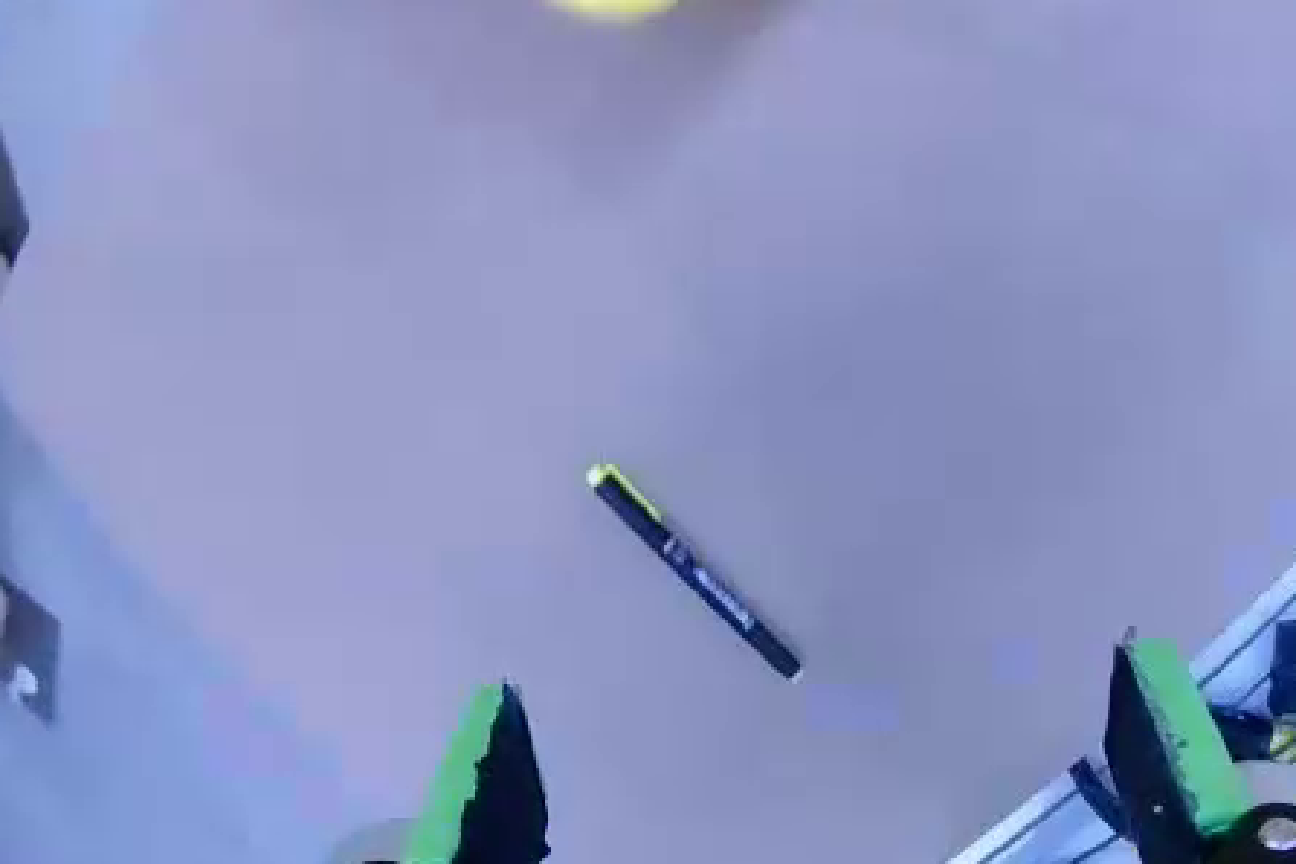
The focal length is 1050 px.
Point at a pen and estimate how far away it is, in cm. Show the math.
Pixel: (694, 572)
Edge pixels: (593, 467), (800, 674)
Span in pixels = √((800 − 593)² + (674 − 467)²) = 293 px
Actual span ≈ 13.4 cm
Depth = focal length × actual span ÷ span in pixels = 1050 × 13.4 ÷ 293 = 48.0 cm
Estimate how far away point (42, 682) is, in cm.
169.1
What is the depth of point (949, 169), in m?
0.422
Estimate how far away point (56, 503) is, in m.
1.594
